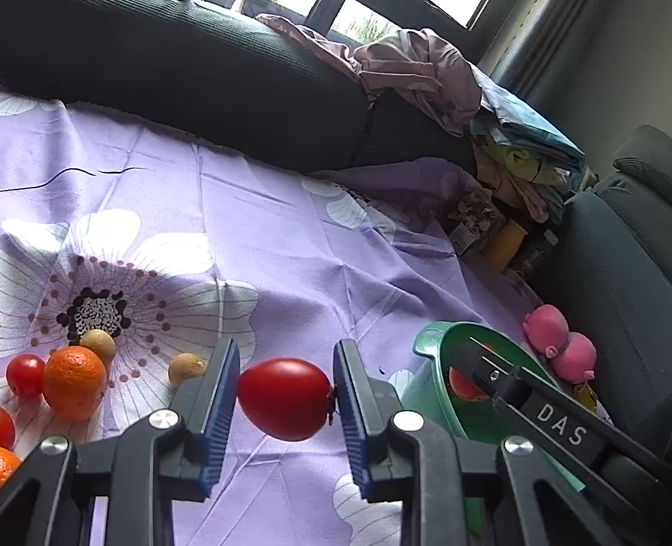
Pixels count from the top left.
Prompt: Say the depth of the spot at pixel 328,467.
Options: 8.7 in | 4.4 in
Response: 8.7 in

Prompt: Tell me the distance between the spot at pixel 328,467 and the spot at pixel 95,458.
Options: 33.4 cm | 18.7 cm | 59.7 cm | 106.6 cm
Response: 18.7 cm

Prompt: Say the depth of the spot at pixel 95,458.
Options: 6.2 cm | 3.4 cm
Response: 6.2 cm

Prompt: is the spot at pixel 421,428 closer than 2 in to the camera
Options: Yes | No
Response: No

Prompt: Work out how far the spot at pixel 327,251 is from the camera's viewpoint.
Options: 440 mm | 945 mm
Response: 440 mm

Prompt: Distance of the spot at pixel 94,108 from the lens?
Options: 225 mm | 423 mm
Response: 423 mm

